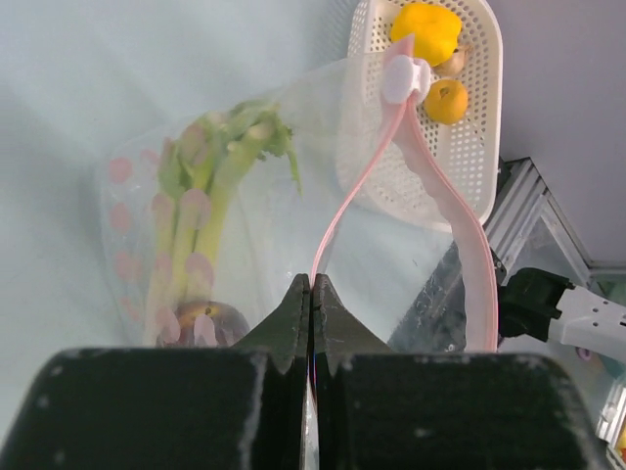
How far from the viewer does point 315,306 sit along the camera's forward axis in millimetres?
110

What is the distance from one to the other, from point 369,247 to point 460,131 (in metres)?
0.241

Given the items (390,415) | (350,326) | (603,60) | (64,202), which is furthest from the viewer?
(603,60)

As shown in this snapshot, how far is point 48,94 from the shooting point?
13.95 inches

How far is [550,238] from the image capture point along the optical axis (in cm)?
73.3

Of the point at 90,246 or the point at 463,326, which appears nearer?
the point at 90,246

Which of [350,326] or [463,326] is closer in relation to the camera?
[350,326]

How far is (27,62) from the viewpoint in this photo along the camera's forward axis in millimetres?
348

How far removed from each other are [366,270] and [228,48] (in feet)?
1.064

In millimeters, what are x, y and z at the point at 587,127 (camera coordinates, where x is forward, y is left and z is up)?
(612, -438, 178)

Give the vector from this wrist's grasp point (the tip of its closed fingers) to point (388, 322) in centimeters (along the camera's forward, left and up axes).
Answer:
(38.5, -10.3, -10.0)

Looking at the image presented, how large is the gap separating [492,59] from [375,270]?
1.189 ft

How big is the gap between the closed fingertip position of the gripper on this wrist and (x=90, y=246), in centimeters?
30.4

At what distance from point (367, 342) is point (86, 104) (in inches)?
15.76

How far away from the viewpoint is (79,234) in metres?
0.360

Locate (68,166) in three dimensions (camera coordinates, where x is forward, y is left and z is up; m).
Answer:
(0.359, 0.235, 0.067)

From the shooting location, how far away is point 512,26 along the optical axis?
57.0cm

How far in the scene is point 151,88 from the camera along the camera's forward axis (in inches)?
15.69

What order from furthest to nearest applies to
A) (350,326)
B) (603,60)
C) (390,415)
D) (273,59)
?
(603,60)
(273,59)
(350,326)
(390,415)

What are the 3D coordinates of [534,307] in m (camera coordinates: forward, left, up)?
(0.477, -0.274, -0.088)

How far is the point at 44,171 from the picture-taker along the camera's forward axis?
349 millimetres

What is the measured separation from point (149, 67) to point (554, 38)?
0.554 m

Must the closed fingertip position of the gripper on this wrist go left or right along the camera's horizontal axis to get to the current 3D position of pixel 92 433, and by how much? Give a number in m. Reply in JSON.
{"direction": "left", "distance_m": 0.016}

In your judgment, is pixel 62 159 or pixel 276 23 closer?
pixel 62 159

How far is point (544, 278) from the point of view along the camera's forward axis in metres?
0.500

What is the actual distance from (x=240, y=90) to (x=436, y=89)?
28.8 cm

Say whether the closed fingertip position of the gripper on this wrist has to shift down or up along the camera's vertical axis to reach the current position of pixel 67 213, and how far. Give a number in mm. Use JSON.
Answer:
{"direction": "up", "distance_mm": 40}
